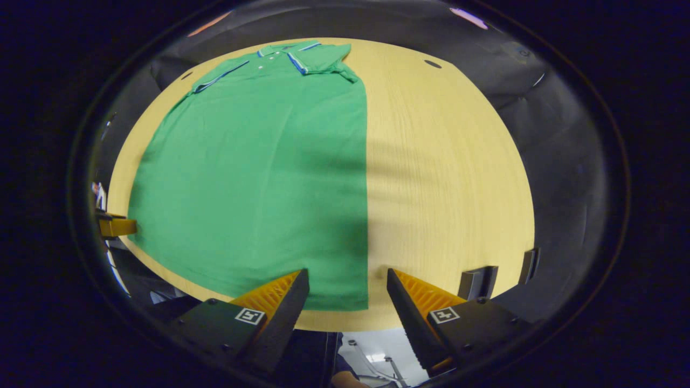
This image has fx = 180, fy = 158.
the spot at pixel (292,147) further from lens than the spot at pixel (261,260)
yes
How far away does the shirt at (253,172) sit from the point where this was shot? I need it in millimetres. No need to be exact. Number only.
148
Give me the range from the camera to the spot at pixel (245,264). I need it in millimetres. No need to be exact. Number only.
127
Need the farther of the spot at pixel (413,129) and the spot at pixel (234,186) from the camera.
spot at pixel (413,129)
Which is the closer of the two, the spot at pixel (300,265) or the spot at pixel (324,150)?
spot at pixel (300,265)
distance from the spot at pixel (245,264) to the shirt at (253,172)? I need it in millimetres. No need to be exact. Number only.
99
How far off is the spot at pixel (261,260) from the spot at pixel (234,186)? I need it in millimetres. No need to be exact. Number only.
82
